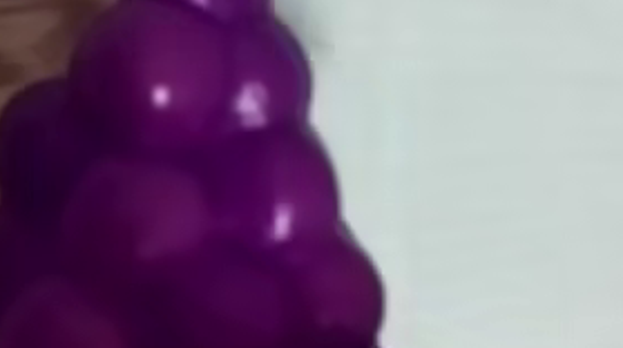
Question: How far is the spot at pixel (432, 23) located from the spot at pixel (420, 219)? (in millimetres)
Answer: 70mm.

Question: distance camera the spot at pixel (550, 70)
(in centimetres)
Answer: 32.1cm.

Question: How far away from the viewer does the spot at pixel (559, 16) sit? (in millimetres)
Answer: 317mm.

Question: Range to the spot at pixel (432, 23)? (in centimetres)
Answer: 29.2cm.

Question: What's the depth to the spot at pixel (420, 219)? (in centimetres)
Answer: 31.0cm.

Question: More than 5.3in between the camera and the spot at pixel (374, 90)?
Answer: Yep.

